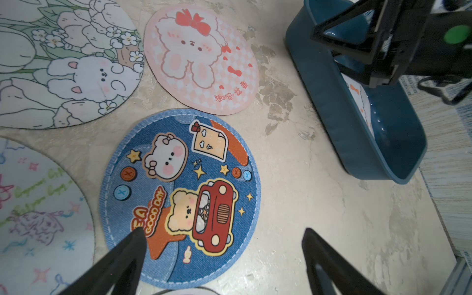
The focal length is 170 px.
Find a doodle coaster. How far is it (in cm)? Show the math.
Location: (172, 191)
Endpoints: (121, 141), (240, 254)
Apparent size = √((240 - 121)² + (254 - 141)²) = 164 px
Actual size ≈ 17.4 cm
Depth = focal length × actual size / apparent size = 170 × 17.4 / 164 = 18.0 cm
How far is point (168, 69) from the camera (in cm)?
21.0
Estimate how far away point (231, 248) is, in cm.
18.8
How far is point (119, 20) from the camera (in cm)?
19.8
